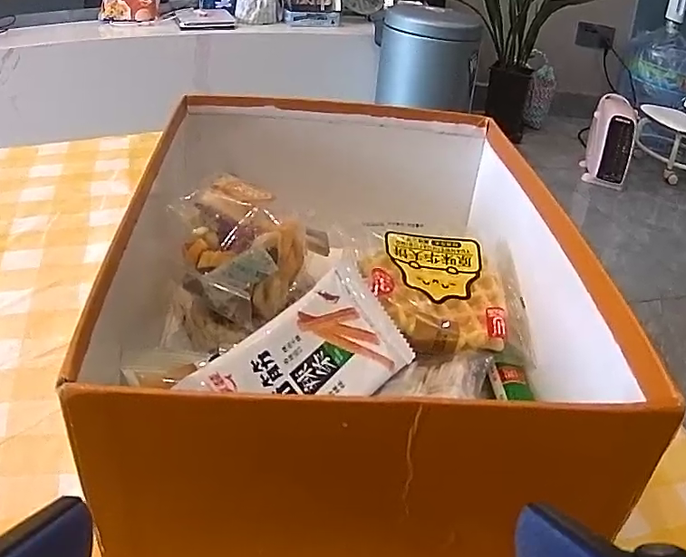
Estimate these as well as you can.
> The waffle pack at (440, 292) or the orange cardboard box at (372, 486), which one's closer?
the orange cardboard box
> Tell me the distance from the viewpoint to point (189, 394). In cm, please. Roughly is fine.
around 19 cm
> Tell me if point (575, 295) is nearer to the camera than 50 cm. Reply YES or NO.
YES
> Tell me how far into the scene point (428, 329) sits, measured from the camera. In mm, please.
around 348 mm
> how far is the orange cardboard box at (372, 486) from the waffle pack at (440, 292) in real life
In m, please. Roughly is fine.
around 0.17 m
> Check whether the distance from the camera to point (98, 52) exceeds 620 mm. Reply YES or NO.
YES
